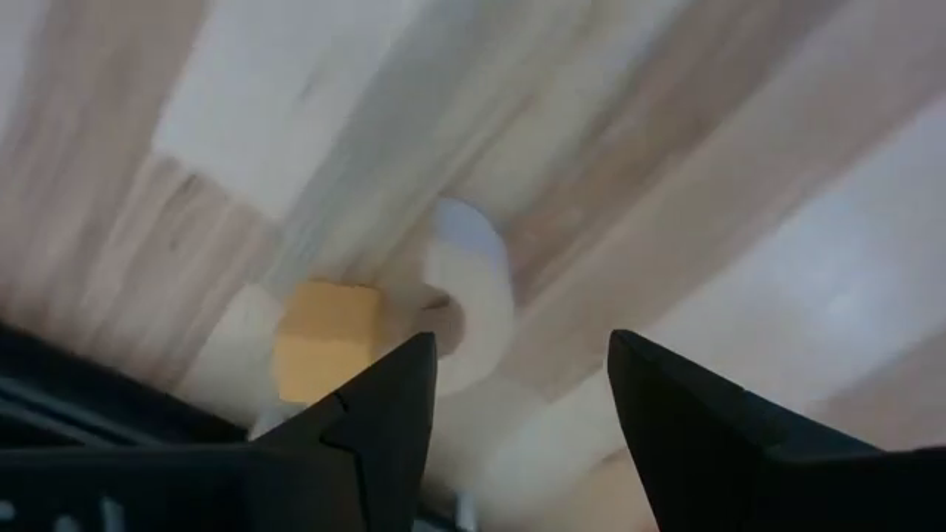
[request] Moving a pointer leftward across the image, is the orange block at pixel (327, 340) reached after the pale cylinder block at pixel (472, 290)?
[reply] yes
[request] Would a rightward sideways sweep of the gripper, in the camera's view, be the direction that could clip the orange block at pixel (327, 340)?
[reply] no
